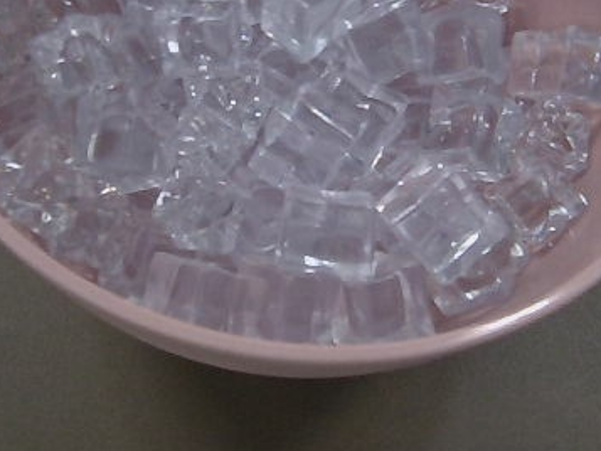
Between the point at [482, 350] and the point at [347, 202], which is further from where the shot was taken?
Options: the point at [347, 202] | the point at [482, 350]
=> the point at [482, 350]
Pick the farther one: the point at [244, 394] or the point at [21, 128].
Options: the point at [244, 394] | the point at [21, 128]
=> the point at [244, 394]
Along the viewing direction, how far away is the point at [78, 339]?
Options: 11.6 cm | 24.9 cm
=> 24.9 cm
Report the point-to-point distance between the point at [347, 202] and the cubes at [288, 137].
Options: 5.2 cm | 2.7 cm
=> 2.7 cm
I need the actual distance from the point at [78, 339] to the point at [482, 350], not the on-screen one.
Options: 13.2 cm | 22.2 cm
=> 13.2 cm
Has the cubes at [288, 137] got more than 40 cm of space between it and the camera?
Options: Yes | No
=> No
